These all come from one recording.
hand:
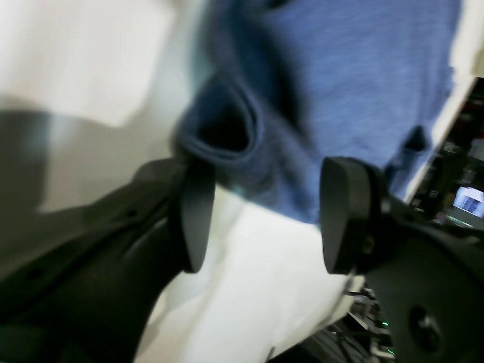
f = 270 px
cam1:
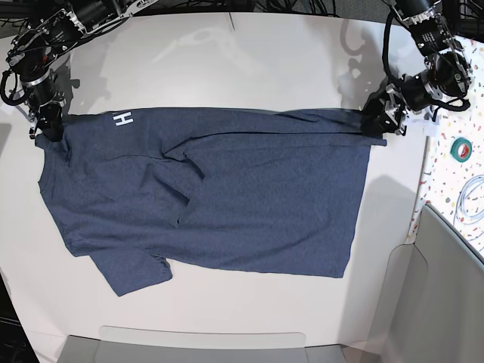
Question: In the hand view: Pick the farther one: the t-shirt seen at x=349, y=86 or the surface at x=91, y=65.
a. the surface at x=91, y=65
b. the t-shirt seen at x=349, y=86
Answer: b.

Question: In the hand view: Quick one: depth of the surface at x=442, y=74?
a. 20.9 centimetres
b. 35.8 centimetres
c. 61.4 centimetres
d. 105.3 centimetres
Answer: b.

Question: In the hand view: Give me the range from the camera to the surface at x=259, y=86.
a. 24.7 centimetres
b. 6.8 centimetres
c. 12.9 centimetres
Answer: c.

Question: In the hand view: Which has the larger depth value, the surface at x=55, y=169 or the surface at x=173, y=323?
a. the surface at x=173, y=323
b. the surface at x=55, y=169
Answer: a.

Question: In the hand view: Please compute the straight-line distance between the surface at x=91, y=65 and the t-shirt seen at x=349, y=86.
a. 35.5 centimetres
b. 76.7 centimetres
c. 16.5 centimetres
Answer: c.

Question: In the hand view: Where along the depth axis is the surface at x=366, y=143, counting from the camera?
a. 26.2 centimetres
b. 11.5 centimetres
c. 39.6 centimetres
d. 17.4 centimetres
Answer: a.

